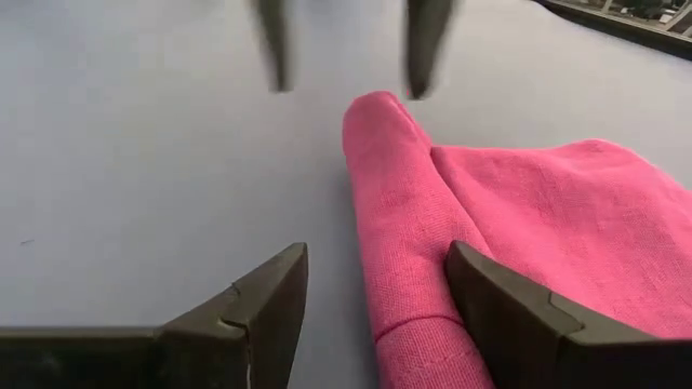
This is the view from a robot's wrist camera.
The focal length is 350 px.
sideways offset the rolled lip near (406, 238) vs gripper
Answer in meters. -> Right by 0.008 m.
